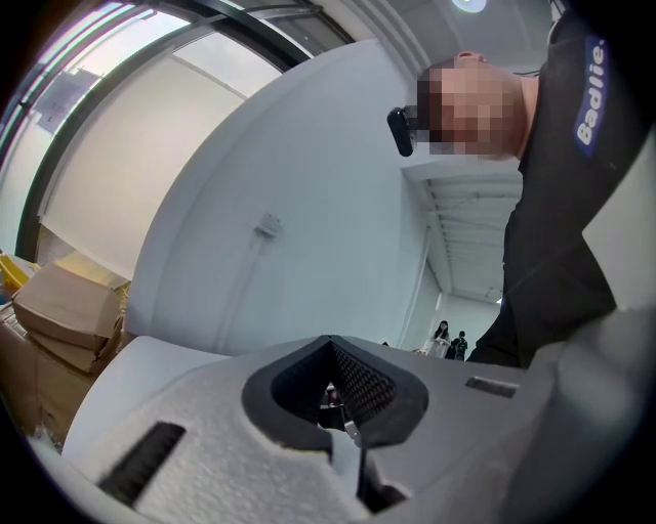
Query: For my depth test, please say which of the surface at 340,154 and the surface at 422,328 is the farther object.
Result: the surface at 422,328
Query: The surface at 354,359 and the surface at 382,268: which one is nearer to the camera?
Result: the surface at 354,359
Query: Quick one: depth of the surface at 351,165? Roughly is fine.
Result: 80 cm
